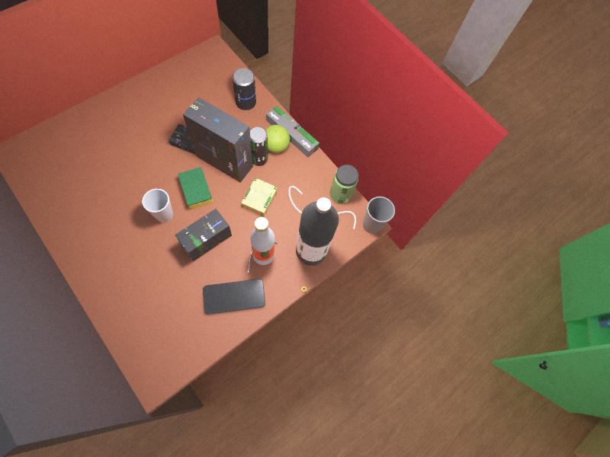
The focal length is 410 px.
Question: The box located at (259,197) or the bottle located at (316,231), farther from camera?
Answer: The box.

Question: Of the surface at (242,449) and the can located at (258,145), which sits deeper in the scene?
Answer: The surface at (242,449).

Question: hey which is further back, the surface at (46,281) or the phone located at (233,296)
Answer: The phone located at (233,296).

